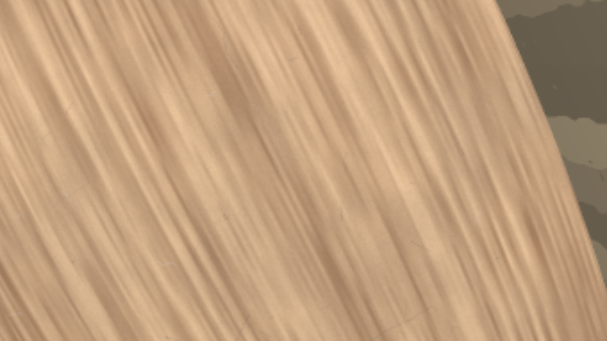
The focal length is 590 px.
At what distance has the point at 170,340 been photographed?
215 mm

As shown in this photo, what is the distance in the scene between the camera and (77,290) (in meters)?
0.211

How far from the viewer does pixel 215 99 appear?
20.2cm

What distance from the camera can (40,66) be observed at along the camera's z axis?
0.650 feet

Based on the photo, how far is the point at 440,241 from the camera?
0.212 metres

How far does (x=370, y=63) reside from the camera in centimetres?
20.1

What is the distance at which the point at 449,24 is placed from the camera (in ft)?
0.655

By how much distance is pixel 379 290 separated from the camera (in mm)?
214

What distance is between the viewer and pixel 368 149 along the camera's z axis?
0.675ft
